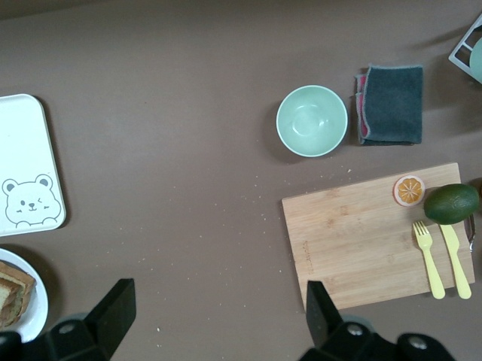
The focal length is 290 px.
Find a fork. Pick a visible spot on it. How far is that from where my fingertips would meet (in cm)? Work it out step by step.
Where the fingertips would meet: at (223, 287), depth ≈ 16.4 cm
Fork: at (428, 258), depth ≈ 54.4 cm
Ahead = object depth − fingertip depth = 54.4 − 16.4 = 38.0 cm
Right of the fingertips ≈ 36.1 cm
Down from the fingertips ≈ 8.5 cm
Straight-line distance = √(ahead² + right² + down²) = √(38.0² + 36.1² + 8.5²) = 53.1 cm
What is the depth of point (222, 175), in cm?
56.2
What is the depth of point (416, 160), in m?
0.542
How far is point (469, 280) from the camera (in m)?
0.549
